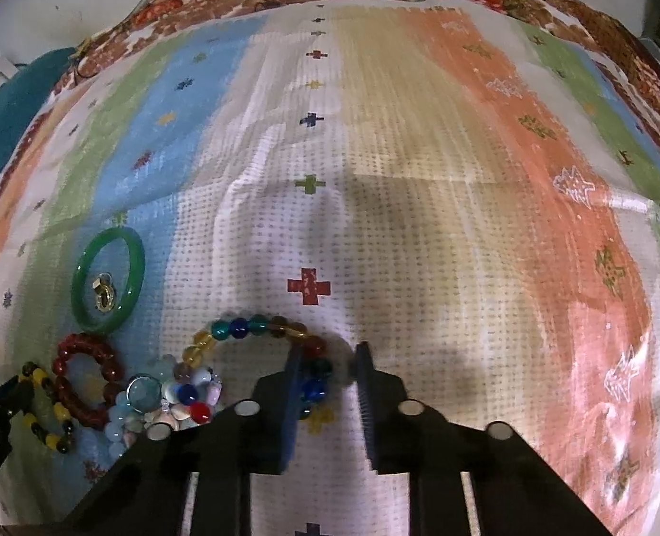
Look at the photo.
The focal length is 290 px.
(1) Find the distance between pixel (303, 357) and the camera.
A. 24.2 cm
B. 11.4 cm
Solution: B
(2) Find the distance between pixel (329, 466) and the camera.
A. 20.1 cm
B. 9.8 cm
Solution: B
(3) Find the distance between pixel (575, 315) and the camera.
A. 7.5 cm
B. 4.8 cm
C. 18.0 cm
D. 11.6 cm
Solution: D
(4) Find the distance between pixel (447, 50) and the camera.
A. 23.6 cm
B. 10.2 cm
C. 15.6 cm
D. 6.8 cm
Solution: A
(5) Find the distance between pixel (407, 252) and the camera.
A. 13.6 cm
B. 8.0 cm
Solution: A
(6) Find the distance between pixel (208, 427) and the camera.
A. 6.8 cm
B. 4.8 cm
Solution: A
